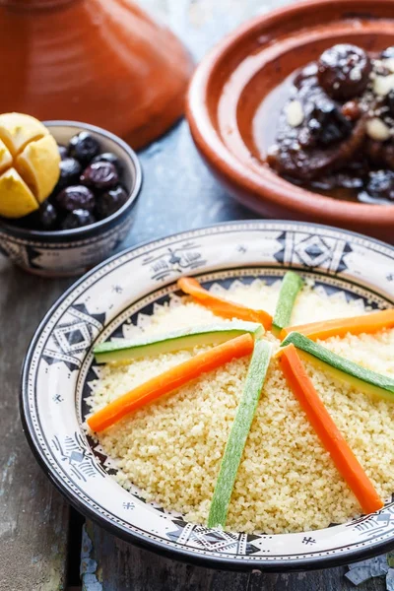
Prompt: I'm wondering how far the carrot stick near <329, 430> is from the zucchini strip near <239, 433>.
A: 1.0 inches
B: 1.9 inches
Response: B

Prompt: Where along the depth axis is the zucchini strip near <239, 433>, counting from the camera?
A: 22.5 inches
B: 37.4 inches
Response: A

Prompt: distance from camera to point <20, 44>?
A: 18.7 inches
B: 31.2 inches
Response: B

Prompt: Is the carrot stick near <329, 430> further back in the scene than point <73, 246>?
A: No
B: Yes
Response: A

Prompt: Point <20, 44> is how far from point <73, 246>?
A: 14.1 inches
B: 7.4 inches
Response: B

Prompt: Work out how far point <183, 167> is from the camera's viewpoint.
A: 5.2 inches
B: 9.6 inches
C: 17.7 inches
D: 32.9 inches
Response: D

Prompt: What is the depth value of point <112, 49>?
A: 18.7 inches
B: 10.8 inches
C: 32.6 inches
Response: C

